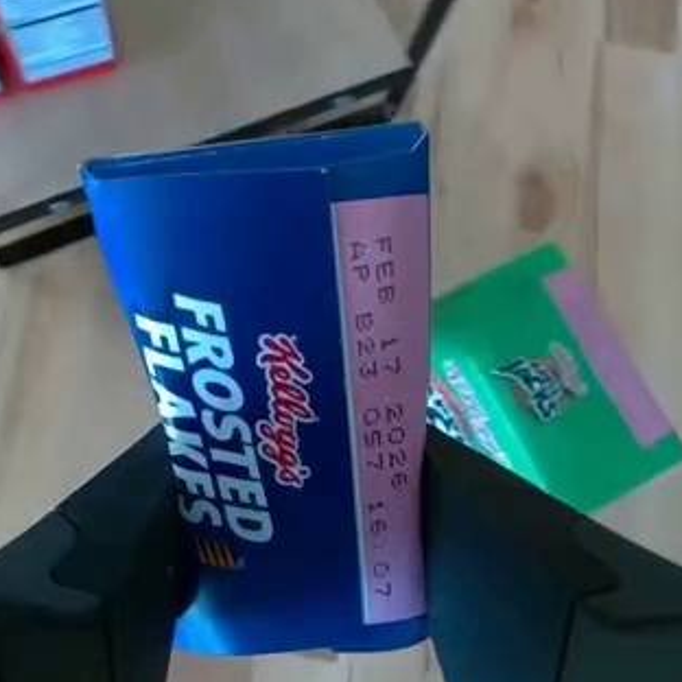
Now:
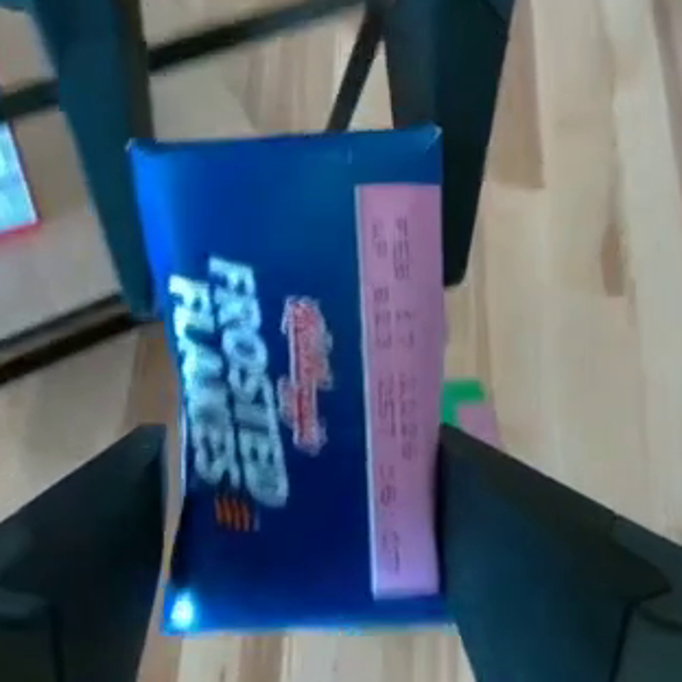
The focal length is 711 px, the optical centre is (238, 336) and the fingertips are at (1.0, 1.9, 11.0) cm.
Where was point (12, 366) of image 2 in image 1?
[82, 223]
